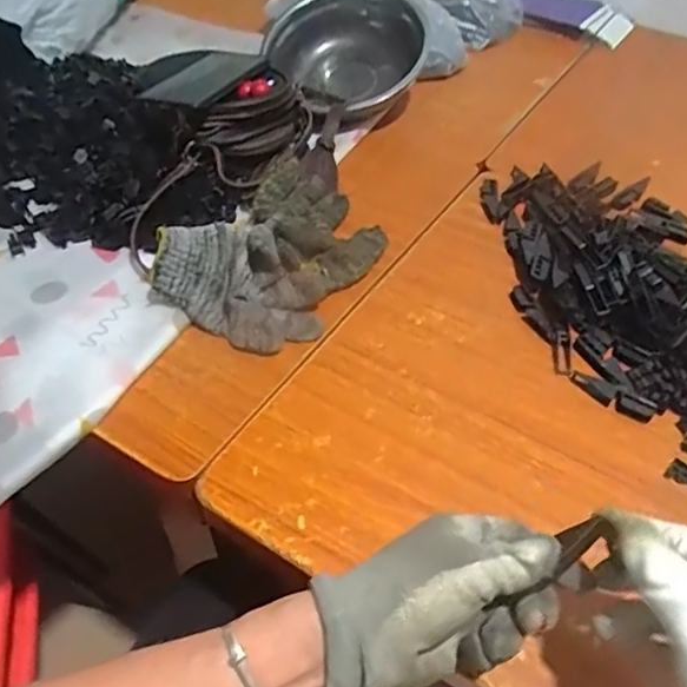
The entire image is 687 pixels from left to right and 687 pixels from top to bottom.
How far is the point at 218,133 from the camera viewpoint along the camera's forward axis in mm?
679

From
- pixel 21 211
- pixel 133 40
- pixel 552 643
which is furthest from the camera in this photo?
pixel 133 40

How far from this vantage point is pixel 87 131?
72.8 cm

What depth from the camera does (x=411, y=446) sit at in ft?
1.635

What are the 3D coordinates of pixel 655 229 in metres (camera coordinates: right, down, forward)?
(0.316, -0.116, 0.664)

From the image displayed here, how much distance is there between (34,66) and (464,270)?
1.900 feet

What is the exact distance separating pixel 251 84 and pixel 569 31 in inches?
22.10

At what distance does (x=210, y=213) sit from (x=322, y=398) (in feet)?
0.800

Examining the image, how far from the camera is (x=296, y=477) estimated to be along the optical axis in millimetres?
477

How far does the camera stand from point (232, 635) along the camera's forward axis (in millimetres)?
326

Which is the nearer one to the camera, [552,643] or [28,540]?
[552,643]

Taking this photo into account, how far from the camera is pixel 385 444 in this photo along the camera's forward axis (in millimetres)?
497

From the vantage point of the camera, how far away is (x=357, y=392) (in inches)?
20.82

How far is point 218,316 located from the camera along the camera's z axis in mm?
569

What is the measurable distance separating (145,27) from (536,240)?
0.733 m

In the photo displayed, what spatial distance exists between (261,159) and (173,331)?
0.823ft

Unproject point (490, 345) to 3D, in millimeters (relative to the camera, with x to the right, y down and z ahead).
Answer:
(128, 2, 571)

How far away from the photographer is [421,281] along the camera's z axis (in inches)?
24.22

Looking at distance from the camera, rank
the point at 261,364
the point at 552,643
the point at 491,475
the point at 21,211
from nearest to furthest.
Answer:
the point at 552,643, the point at 491,475, the point at 261,364, the point at 21,211

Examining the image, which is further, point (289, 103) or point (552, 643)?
point (289, 103)

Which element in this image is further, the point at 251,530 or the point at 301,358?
the point at 301,358

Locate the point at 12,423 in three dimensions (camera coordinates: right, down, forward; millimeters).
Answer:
(-256, 62, 509)

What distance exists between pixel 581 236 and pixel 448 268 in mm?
133
